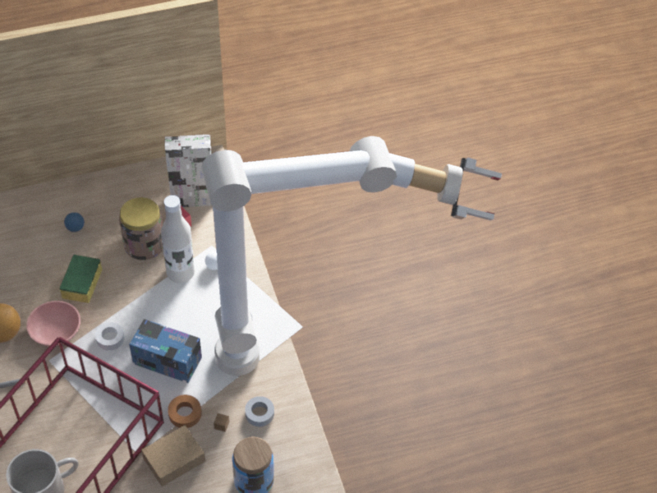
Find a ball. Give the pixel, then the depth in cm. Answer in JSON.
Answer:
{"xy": [74, 222], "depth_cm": 253.6}

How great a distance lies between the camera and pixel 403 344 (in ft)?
10.983

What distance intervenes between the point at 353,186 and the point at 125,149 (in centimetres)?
117.6

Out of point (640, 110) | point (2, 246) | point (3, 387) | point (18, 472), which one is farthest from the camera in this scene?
point (640, 110)

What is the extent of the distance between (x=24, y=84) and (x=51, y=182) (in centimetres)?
30.2

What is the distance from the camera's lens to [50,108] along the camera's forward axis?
2.487 m

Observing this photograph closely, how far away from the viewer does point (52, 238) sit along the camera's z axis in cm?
255.6

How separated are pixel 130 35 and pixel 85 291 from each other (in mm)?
526

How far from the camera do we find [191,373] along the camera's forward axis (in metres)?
2.343

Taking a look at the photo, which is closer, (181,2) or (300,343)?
(181,2)

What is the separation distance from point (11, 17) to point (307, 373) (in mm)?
1767

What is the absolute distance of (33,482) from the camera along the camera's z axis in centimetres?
220.1

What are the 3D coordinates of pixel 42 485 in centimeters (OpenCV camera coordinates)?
(-52.9, 44.1, 219.8)

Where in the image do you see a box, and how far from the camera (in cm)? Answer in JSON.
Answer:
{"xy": [166, 351], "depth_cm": 230.2}

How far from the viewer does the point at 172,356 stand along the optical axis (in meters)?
2.295

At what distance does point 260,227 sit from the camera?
359.2cm

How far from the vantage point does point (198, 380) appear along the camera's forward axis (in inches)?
92.42

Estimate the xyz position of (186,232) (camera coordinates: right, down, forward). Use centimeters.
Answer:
(-28.4, -2.7, 238.6)

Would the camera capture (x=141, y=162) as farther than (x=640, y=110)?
No
